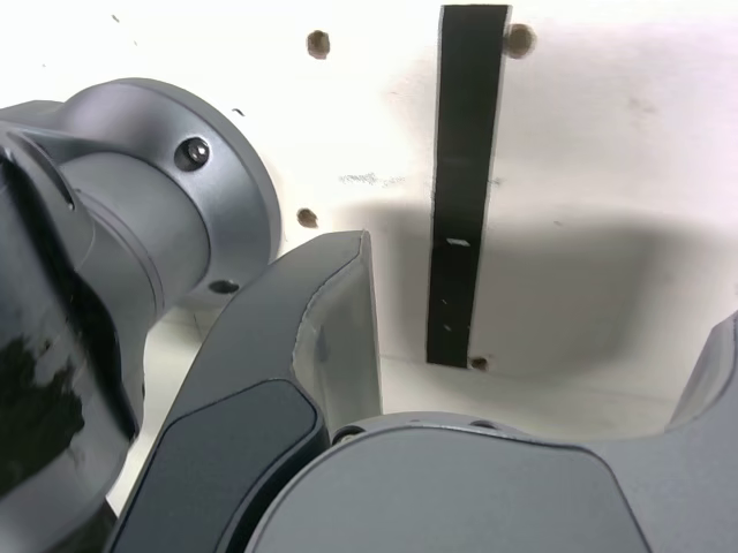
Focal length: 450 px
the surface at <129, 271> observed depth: 14.1 centimeters
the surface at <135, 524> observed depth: 5.8 centimeters
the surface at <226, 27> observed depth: 15.3 centimeters
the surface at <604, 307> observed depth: 17.8 centimeters
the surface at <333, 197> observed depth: 18.0 centimeters
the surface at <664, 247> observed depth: 15.9 centimeters
